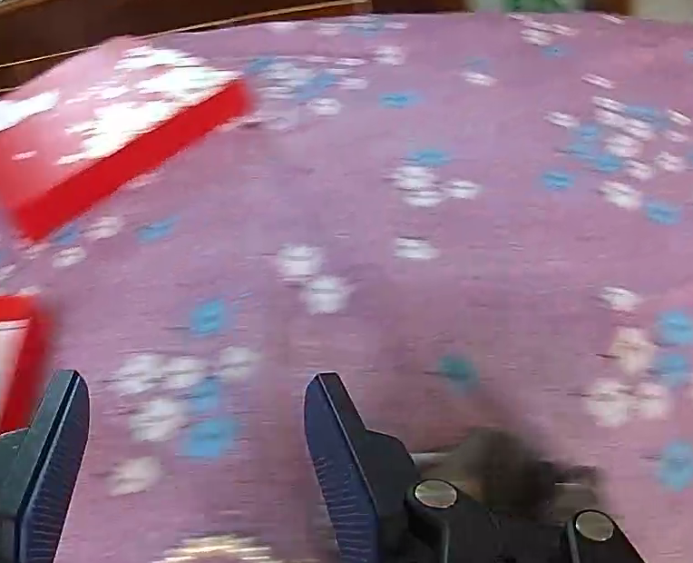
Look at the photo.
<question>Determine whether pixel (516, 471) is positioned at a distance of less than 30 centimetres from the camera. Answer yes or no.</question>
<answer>yes</answer>
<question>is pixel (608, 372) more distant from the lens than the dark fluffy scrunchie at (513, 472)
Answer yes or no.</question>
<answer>yes</answer>
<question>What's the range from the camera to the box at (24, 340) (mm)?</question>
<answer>279 millimetres</answer>
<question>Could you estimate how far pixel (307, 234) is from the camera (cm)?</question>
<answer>35.9 centimetres</answer>
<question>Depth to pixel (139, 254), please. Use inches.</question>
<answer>14.2 inches</answer>
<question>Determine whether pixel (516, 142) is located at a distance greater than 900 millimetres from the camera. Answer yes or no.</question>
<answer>no</answer>
